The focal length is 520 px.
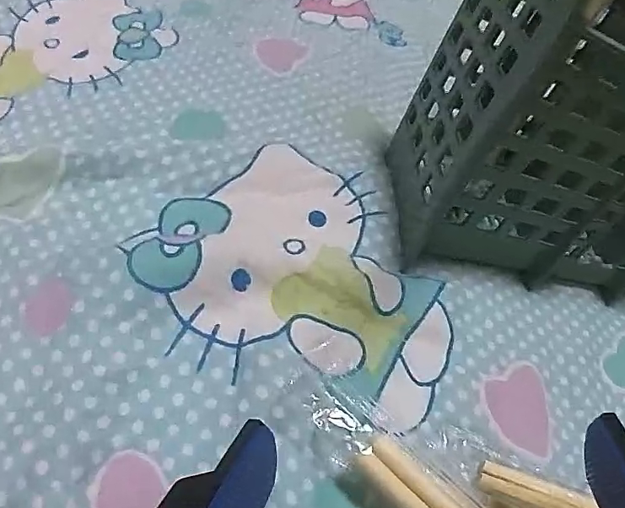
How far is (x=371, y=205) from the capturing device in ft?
0.66

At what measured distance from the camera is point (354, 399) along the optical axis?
148mm

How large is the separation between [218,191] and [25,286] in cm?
7.5

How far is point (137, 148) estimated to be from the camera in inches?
7.21

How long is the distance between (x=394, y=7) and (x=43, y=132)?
24.7cm

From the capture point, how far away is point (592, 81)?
0.12m

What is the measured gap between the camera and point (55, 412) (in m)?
0.12

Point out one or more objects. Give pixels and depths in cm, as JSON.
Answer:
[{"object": "Hello Kitty cloth", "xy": [87, 187], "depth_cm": 16.7}, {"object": "green slotted holder", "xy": [551, 145], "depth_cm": 14.7}]

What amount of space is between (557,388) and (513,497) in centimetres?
5.2

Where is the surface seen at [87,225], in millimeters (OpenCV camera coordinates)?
(-74, -10, 158)

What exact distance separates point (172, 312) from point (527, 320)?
0.429 feet

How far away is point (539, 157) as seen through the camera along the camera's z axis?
0.15 metres

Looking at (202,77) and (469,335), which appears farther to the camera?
(202,77)

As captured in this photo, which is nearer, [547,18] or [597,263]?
[547,18]

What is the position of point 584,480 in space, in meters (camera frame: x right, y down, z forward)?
(0.092, 0.079, 0.150)

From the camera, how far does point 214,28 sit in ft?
0.81

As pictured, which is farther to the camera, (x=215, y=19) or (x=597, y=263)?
(x=215, y=19)

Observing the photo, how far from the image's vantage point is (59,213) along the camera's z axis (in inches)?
6.18
